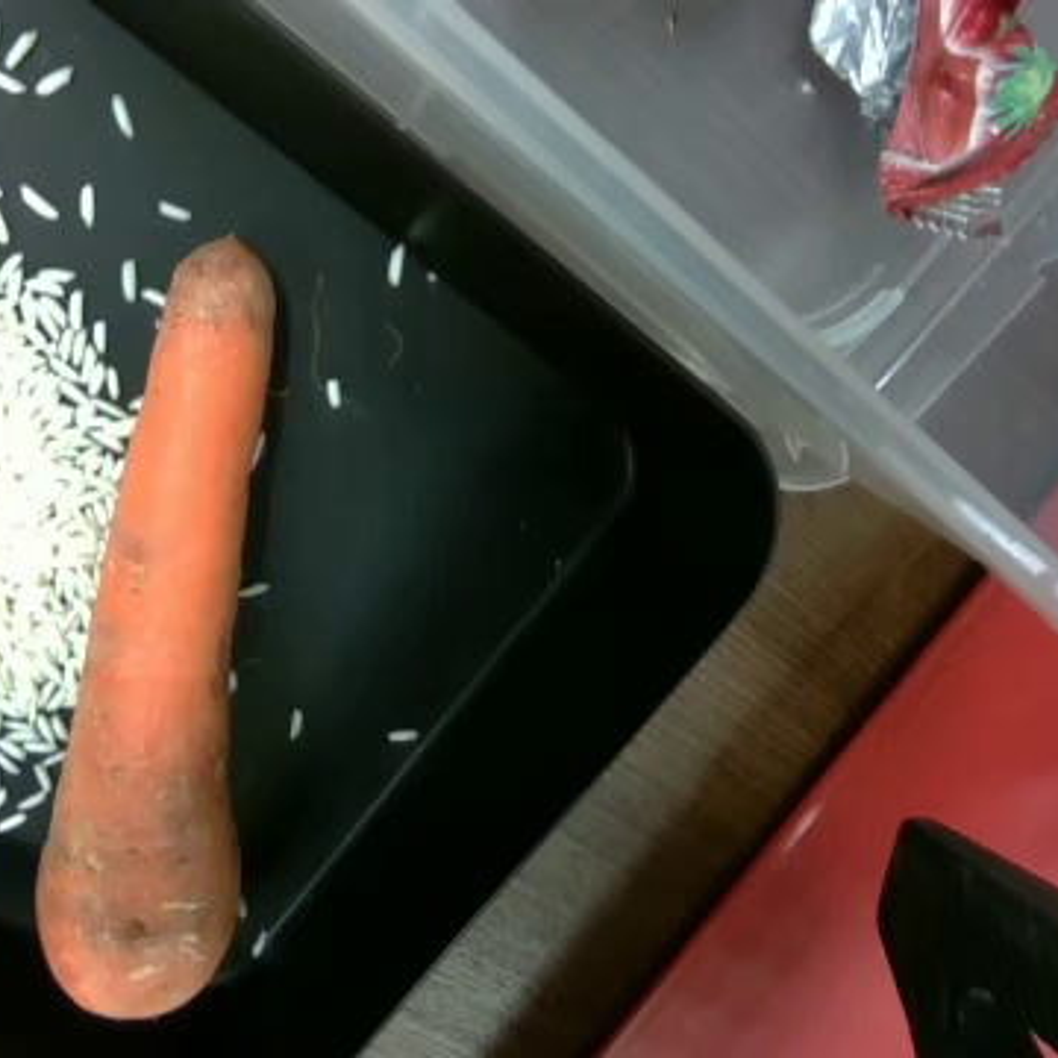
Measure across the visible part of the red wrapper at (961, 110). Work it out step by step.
Physical size ≈ 2.3 cm
Endpoints: (904, 97), (1050, 132)
Size in pixels = sqrt((1050 - 904)^2 + (132 - 97)^2) = 150 px
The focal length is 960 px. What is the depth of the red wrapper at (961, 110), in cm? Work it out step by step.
Distance = focal length * physical size / size in pixels = 960 * 2.3 / 150 = 14.7 cm
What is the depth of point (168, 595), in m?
0.17
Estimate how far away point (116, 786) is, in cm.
16.9
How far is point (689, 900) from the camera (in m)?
0.25
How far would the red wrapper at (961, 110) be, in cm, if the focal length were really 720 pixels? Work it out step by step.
Distance = focal length * physical size / size in pixels = 720 * 2.3 / 150 = 11.0 cm
